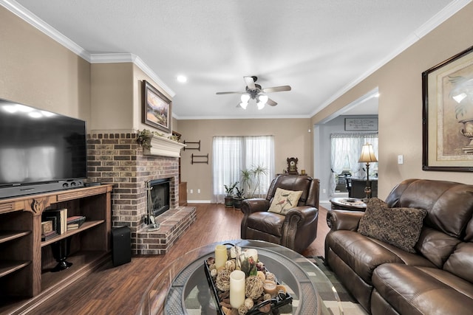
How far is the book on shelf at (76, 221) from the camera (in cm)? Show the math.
Endpoints: (67, 219), (85, 219)
Actual size ≈ 20.0 cm
Apparent size = 85 − 67 = 18 px
Focal length ≈ 190 px
Depth = focal length × actual size ÷ apparent size = 190 × 20.0 ÷ 18 = 211.1 cm
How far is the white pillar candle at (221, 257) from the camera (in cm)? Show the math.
Endpoints: (221, 244), (221, 268)
Actual size ≈ 16.8 cm
Apparent size = 268 − 244 = 24 px
Depth = focal length × actual size ÷ apparent size = 190 × 16.8 ÷ 24 = 133.0 cm
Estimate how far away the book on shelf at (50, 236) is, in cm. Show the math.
Endpoints: (41, 240), (57, 233)
Actual size ≈ 16.0 cm
Apparent size = √((57 − 41)² + (240 − 233)²) = 17 px
Depth = focal length × actual size ÷ apparent size = 190 × 16.0 ÷ 17 = 178.8 cm
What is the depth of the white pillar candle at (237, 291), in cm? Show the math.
Endpoints: (237, 269), (237, 309)
Actual size ≈ 20.9 cm
Apparent size = 309 − 269 = 40 px
Depth = focal length × actual size ÷ apparent size = 190 × 20.9 ÷ 40 = 99.3 cm
